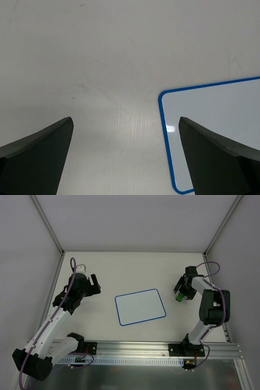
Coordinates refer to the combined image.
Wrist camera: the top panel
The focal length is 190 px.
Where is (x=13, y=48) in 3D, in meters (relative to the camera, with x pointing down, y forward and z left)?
(-0.089, 0.328, 0.209)

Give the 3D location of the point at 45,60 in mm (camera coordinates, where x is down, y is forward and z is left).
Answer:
(-68, 338, 155)

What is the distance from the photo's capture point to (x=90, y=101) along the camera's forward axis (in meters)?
0.35

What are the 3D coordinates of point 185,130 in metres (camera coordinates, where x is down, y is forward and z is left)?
(0.025, 0.138, -0.041)

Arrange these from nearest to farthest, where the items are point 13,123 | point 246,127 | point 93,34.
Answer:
1. point 13,123
2. point 93,34
3. point 246,127

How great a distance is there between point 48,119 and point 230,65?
1.330 ft

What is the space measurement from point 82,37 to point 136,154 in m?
0.25

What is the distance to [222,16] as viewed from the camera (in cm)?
43.9

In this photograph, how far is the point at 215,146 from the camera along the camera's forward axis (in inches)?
3.56

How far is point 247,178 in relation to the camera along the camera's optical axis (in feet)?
0.22

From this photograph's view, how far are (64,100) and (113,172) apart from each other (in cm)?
16.2

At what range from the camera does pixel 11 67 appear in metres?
0.32

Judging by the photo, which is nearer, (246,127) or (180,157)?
(180,157)

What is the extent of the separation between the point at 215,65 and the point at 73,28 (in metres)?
0.31

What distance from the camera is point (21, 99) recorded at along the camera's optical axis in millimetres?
321

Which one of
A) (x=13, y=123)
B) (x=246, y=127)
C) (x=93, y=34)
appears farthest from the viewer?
(x=246, y=127)

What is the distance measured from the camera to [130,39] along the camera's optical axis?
1.248ft

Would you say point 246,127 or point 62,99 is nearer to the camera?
point 62,99

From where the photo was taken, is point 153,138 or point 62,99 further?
point 153,138

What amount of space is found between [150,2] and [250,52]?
267 mm

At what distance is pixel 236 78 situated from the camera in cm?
42.7

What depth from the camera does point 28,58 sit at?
1.088 feet

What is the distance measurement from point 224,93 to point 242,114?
0.06 meters
